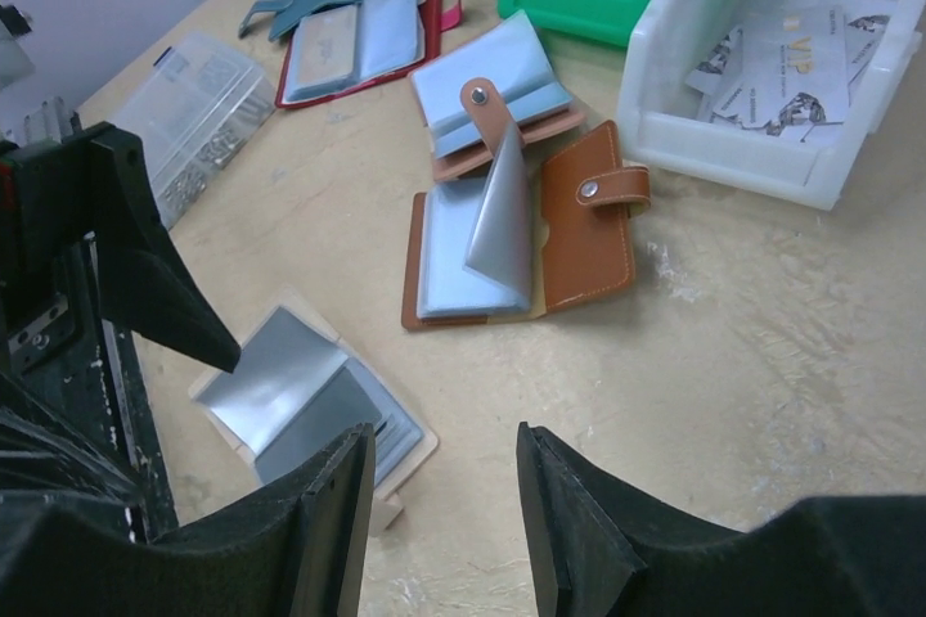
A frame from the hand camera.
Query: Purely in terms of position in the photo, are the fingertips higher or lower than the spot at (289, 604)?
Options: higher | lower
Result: higher
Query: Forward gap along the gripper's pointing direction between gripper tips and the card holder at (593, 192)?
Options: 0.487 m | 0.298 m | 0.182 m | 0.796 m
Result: 0.182 m
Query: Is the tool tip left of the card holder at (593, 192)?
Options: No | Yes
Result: Yes
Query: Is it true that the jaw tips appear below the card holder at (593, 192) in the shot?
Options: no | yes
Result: yes
